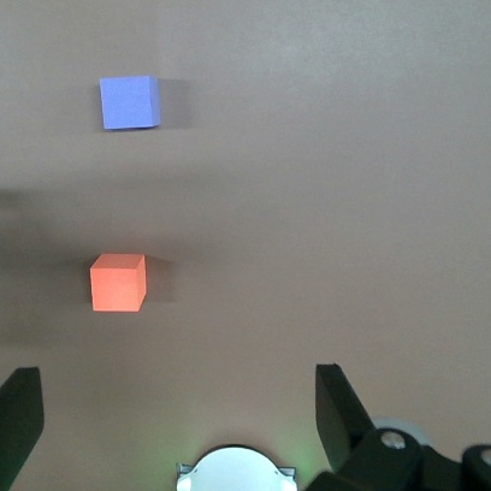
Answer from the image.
Ranking the objects by how close they appear to the image's bottom edge, closest first, does the blue block at column 130, row 99 rank above the orange block at column 117, row 274?
no

With pixel x increasing to the right, is the image centre's x minus the blue block at column 130, row 99's x-coordinate negative or positive?
positive

For a person standing where the camera is and facing the same way, which hand, right or left, is nearer to the orange block at column 117, row 274?
left

